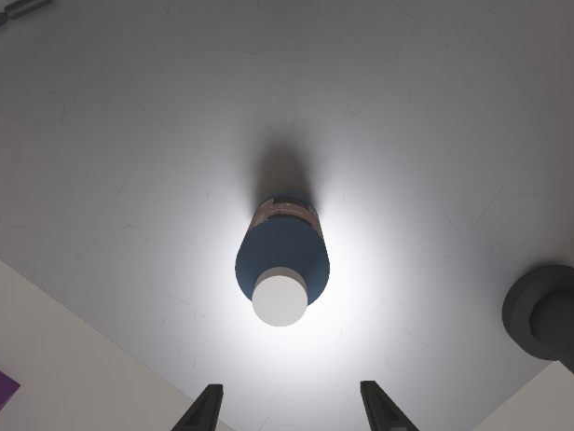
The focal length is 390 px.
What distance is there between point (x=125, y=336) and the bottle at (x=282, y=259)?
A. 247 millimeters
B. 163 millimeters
A. 247 millimeters
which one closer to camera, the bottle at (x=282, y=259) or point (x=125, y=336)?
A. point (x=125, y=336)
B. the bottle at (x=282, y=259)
B. the bottle at (x=282, y=259)
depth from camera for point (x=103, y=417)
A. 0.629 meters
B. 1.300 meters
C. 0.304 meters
B. 1.300 meters
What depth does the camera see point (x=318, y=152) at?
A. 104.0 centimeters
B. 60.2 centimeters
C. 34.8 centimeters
C. 34.8 centimeters
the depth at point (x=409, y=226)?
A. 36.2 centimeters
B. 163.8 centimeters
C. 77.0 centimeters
A. 36.2 centimeters
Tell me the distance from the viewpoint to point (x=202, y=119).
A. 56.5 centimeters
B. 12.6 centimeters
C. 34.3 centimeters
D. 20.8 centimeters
C. 34.3 centimeters
